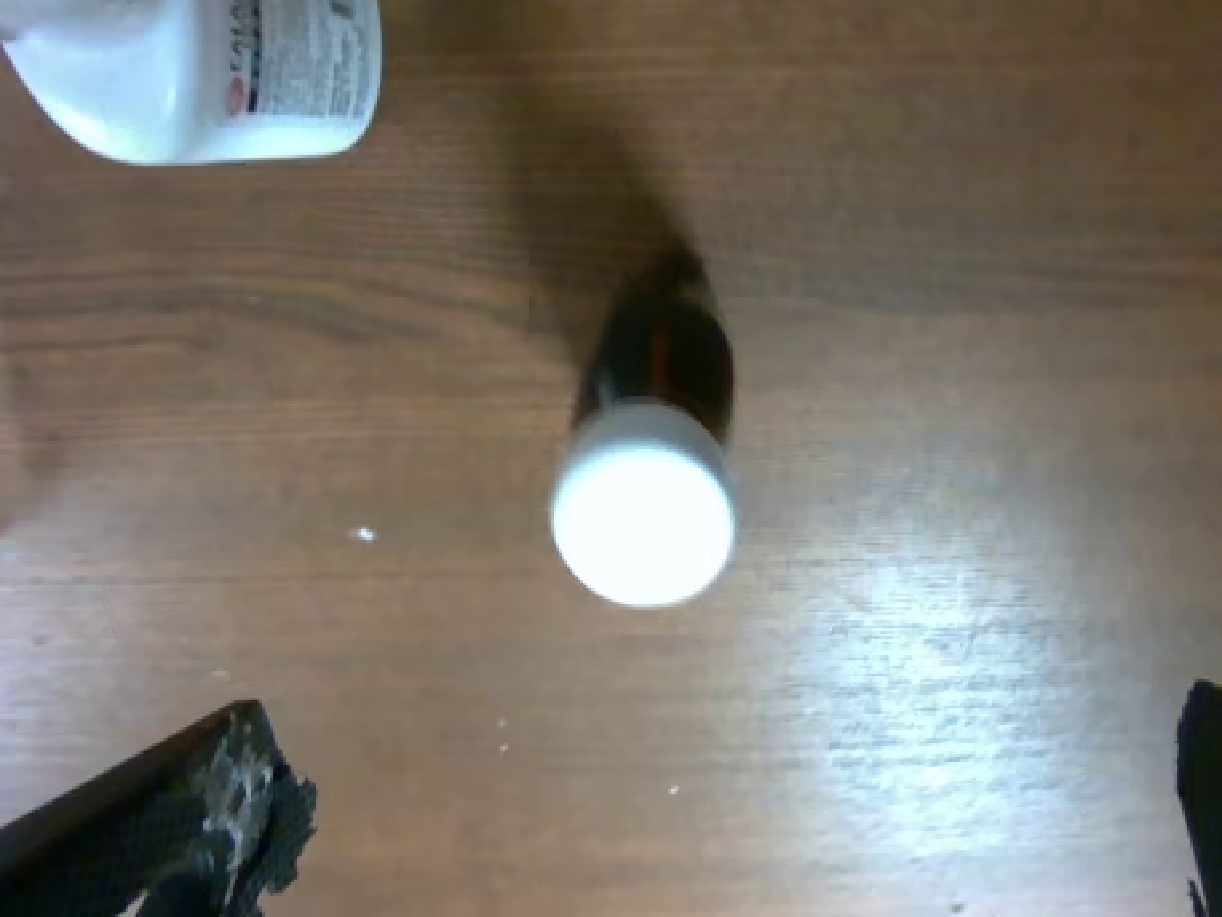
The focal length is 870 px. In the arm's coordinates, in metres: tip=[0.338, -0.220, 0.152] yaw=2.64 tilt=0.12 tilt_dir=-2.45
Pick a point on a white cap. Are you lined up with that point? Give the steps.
White cap: at (643, 506)
Spot straight below the gripper: (680, 559)
Gap right in the image: about -0.006 m
Gap up in the image: about 0.009 m
Image right, in the arm's axes = (cos(yaw), sin(yaw)) = (cos(2.64), sin(2.64)) = (-0.877, 0.481)
Image up, in the arm's axes = (-sin(yaw), cos(yaw)) = (-0.481, -0.877)
Move = gap right * image right + gap up * image up = -0.006 * (-0.877, 0.481) + 0.009 * (-0.481, -0.877) = (0.001, -0.011) m
Target = tip + move = (0.338, -0.220) + (0.001, -0.011) = (0.339, -0.231) m
Length of the move = sqrt(0.001^2 + (-0.011)^2) = 0.011 m
Lined up (within 0.02 m)? 0.011 < 0.02, so yes
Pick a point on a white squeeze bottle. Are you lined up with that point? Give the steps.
White squeeze bottle: at (193, 57)
Spot straight below the gripper: (680, 559)
Gap right in the image: about -0.074 m
Gap up in the image: about 0.077 m
Image right, in the arm's axes = (cos(yaw), sin(yaw)) = (cos(2.64), sin(2.64)) = (-0.877, 0.481)
Image up, in the arm's axes = (-sin(yaw), cos(yaw)) = (-0.481, -0.877)
Move = gap right * image right + gap up * image up = -0.074 * (-0.877, 0.481) + 0.077 * (-0.481, -0.877) = (0.028, -0.103) m
Target = tip + move = (0.338, -0.220) + (0.028, -0.103) = (0.366, -0.323) m
Length of the move = sqrt(0.028^2 + (-0.103)^2) = 0.107 m
Lined up (within 0.02 m)? 0.107 >= 0.02, so no
